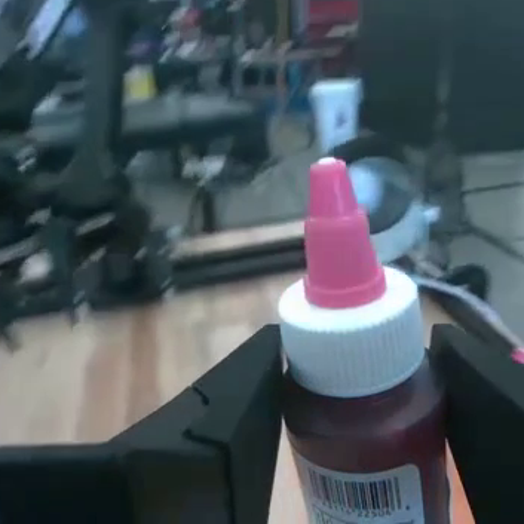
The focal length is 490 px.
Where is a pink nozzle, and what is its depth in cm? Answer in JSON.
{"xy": [345, 281], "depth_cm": 8.5}
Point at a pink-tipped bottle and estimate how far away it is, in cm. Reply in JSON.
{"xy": [364, 398], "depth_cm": 8.6}
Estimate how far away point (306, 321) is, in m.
0.09
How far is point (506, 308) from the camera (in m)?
2.12
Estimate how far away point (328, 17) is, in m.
4.37
